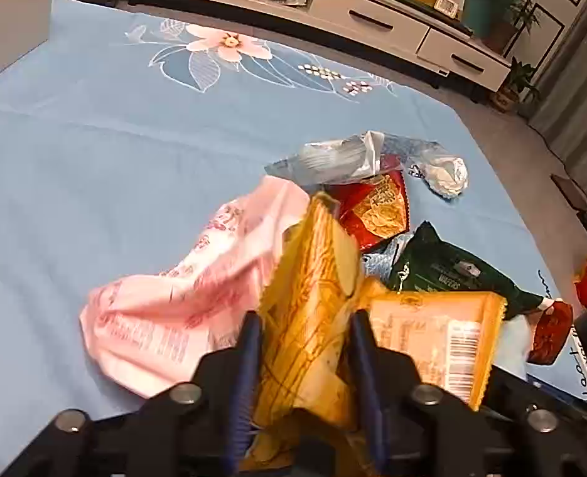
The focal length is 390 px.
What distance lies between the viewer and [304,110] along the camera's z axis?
37.0 centimetres

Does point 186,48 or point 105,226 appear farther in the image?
point 186,48

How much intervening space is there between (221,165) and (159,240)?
0.276 feet

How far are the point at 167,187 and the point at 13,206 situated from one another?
0.105 meters

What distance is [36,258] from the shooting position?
179 millimetres

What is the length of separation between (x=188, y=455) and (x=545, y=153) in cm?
260.9

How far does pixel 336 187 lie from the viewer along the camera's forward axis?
0.825ft

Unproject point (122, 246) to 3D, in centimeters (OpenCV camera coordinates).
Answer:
(-9.7, 0.5, 20.5)

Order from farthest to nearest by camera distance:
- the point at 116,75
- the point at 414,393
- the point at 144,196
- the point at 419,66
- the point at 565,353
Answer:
the point at 419,66, the point at 116,75, the point at 565,353, the point at 144,196, the point at 414,393

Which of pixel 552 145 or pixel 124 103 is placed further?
pixel 552 145

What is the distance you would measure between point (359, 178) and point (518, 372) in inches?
5.57

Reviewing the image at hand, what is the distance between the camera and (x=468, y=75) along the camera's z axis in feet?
6.063

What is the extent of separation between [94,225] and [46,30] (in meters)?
0.278

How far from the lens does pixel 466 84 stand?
6.560 feet

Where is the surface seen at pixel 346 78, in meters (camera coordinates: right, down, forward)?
(0.067, -0.203, 0.459)

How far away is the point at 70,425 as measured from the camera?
64 millimetres

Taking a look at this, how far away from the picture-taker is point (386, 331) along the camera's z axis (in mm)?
130

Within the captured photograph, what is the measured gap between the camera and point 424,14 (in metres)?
1.583

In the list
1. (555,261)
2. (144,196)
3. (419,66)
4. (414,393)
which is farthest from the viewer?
(419,66)

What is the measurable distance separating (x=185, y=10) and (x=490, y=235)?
1711 mm

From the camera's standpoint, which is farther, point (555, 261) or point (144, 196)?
point (555, 261)

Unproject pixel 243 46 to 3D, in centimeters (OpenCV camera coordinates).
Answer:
(-6.2, -23.2, 42.6)

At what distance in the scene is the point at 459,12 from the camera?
175.0cm
